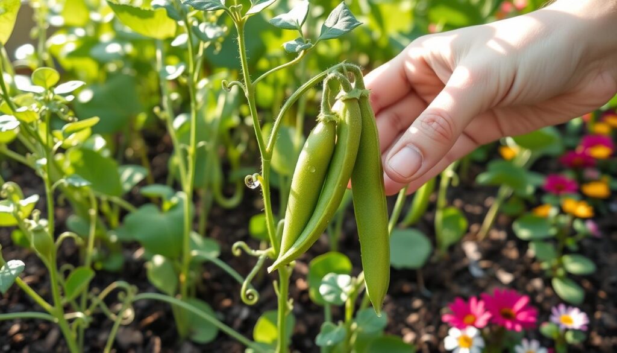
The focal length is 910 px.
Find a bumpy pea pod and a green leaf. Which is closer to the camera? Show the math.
Bumpy pea pod: pixel (371, 205), depth ≈ 48.0 cm
Green leaf: pixel (157, 229), depth ≈ 65.6 cm
Depths: 48.0 < 65.6
Closer to the camera: bumpy pea pod
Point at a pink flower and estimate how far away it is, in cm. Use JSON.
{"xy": [510, 309], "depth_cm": 65.3}
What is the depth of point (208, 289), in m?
0.748
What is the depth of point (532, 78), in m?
0.565
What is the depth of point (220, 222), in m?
0.825
